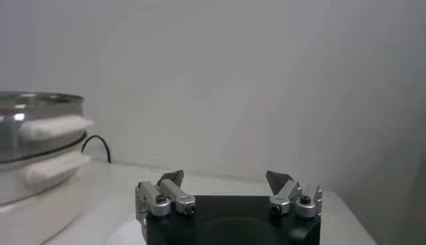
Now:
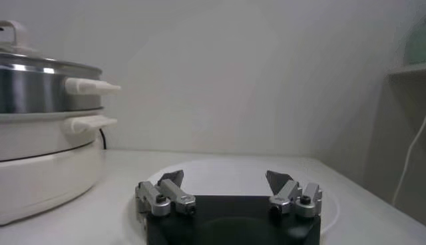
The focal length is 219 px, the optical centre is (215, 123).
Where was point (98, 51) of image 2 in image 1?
[102, 62]
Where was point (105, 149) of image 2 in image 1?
[109, 162]
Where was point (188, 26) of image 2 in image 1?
[192, 35]
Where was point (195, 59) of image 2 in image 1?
[200, 72]
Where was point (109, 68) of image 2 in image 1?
[112, 80]
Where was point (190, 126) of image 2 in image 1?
[194, 143]
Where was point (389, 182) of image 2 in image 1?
out of view
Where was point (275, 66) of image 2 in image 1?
[292, 80]
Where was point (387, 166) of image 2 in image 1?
out of view
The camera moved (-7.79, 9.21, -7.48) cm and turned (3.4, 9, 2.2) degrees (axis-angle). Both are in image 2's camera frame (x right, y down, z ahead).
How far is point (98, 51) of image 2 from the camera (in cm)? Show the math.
In image 1: (102, 62)
Lens distortion: small
Without the rotation = (102, 62) rotated by (-3.4, -9, -2.2) degrees = (54, 76)
Shift in x = 54 - 98 = -44 px
Pixels from centre = 54 - 215 = -161 px
Depth = (focal length * move right - pixels from centre * move ahead) / shift = (219 * (-7.79) - (-161) * (-7.48)) / (-44) = (-1706.01 - 1204.28) / (-44) = -2910.29 / (-44) = 66.1 cm
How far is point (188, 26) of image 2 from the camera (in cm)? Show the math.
In image 1: (192, 35)
Lens distortion: small
Without the rotation = (192, 35) rotated by (-3.4, -9, -2.2) degrees = (154, 49)
Shift in x = 154 - 188 = -34 px
Pixels from centre = 154 - 215 = -61 px
Depth = (focal length * move right - pixels from centre * move ahead) / shift = (219 * (-7.79) - (-61) * (-7.48)) / (-34) = (-1706.01 - 456.28) / (-34) = -2162.29 / (-34) = 63.6 cm
